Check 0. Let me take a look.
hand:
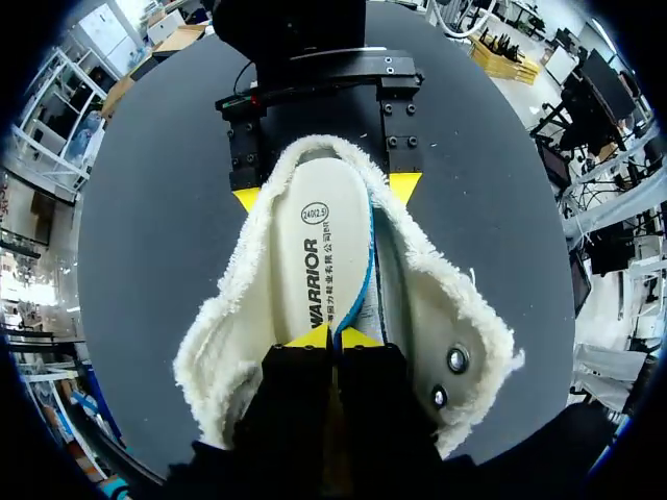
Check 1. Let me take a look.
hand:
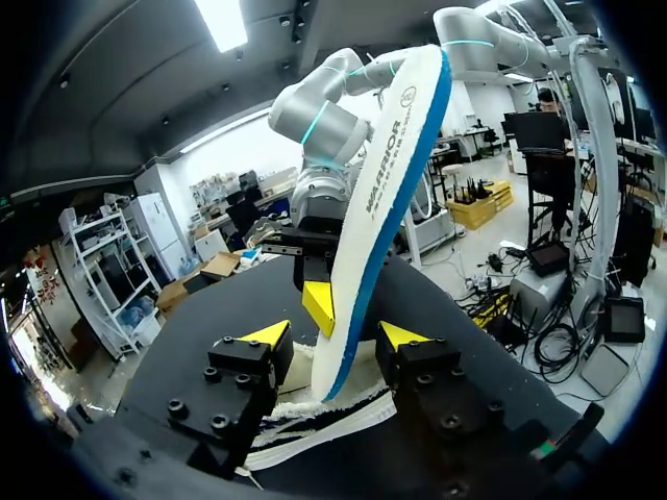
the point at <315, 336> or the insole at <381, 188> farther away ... the point at <315, 336>
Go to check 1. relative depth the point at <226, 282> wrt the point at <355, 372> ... 43 centimetres
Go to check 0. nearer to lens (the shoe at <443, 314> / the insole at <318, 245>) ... the shoe
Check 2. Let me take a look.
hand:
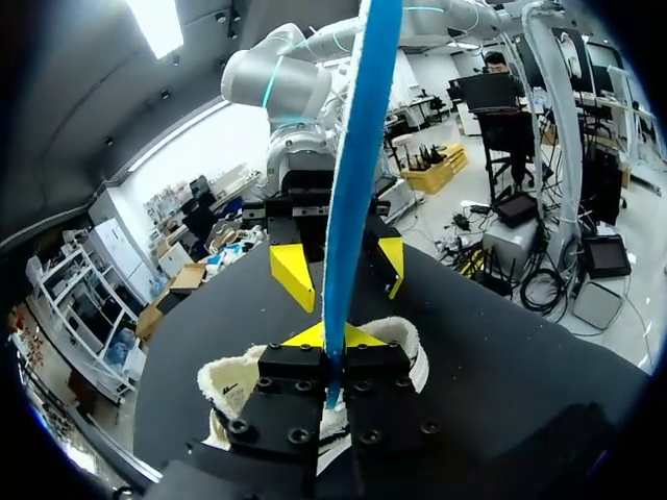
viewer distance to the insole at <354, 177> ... 5 centimetres
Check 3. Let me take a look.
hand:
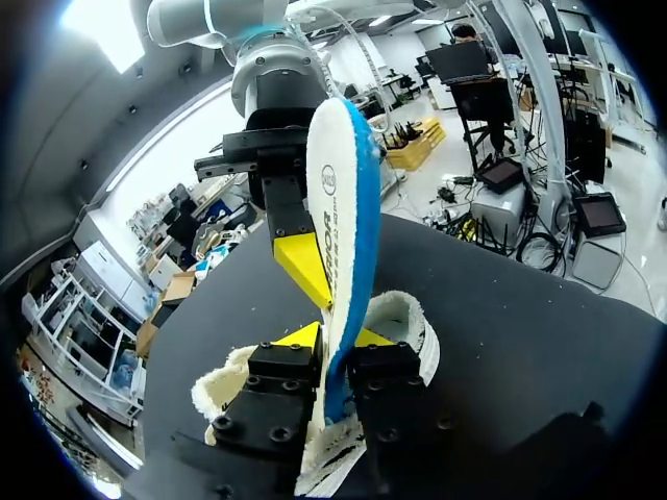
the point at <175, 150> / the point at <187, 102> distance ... 101 centimetres
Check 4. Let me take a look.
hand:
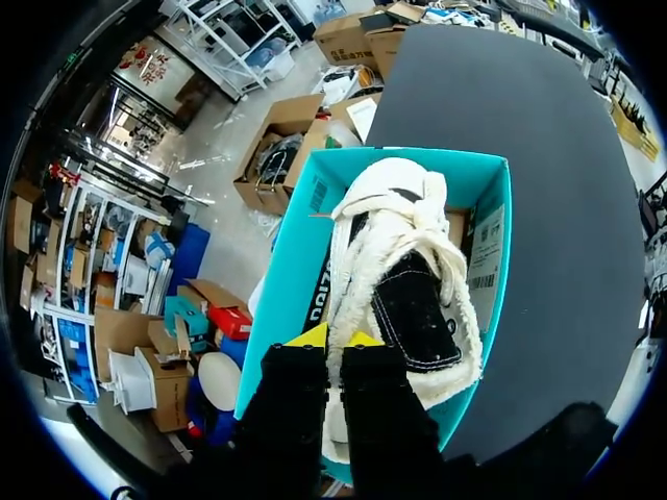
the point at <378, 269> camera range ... 11 centimetres
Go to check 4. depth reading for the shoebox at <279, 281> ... 23 centimetres
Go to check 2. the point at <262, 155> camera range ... 418 centimetres
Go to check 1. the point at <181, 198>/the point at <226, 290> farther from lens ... the point at <181, 198>
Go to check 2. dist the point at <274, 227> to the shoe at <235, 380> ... 12 centimetres
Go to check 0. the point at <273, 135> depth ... 17 centimetres
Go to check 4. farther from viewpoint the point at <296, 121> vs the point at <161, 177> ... the point at <161, 177>
